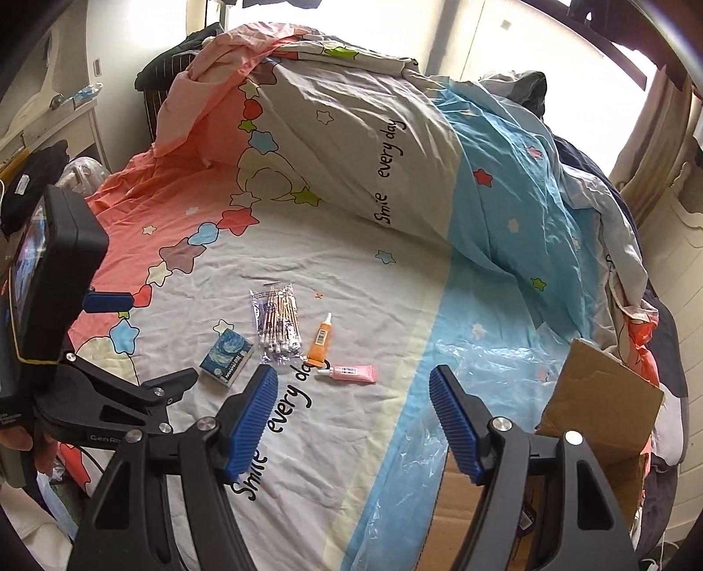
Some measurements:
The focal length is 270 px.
The orange tube near <321, 341> has a depth from the camera of 34.4 cm.
The front-to-back separation from the pink tube near <352, 374> back to the bunched duvet near <374, 145> is 7.5 cm.
In camera coordinates, the point at <424, 348> has a depth of 37.2 cm.
In this photo, of the blue tissue pack near <226, 359> and the point at <516, 360>, the one closer to the camera is the blue tissue pack near <226, 359>.
